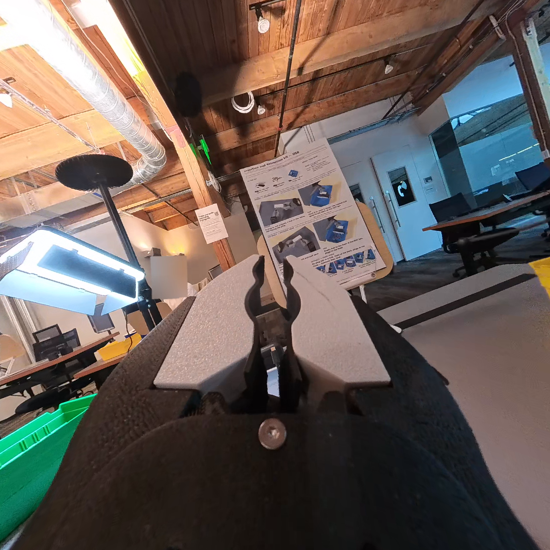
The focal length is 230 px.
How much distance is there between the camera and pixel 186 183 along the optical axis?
184.33 inches

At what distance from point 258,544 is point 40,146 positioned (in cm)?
413.8

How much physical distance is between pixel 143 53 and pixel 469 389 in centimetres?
238.7

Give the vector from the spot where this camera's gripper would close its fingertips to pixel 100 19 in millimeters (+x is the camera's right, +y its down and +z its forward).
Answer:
(-1132, -1651, 1357)

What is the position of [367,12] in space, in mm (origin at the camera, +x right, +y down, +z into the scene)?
(1127, -3209, 2823)

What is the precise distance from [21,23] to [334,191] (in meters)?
1.953

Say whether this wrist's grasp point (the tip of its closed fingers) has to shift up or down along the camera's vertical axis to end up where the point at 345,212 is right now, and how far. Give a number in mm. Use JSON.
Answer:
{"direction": "up", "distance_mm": 168}

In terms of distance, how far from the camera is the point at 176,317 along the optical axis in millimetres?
85

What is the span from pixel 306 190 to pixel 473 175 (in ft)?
18.918

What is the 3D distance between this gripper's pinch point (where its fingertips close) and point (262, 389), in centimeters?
35.5

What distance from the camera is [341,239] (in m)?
0.643

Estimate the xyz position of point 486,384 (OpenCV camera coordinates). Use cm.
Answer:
(31.6, 16.4, 34.4)

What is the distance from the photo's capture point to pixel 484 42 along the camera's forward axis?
138.19 inches

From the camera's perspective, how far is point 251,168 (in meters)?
0.704

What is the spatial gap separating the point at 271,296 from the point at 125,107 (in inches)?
81.60

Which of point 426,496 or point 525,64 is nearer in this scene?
point 426,496

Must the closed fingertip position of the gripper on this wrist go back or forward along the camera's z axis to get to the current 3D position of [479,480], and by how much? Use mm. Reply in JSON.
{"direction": "back", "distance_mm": 98}

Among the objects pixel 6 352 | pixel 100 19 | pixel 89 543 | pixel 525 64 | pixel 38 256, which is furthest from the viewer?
pixel 525 64

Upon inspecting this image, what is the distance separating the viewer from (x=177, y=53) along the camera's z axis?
248.9 cm

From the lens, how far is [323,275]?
0.107 metres

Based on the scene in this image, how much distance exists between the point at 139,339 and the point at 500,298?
233.3 centimetres

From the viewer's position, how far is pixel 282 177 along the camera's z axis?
0.696 metres

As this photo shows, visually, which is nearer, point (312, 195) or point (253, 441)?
point (253, 441)

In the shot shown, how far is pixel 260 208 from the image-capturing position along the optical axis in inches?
26.66

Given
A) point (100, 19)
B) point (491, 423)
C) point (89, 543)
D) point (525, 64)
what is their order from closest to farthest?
1. point (89, 543)
2. point (491, 423)
3. point (100, 19)
4. point (525, 64)

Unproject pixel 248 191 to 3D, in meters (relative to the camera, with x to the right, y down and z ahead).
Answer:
(-0.080, -0.249, 0.687)

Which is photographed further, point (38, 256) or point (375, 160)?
point (375, 160)
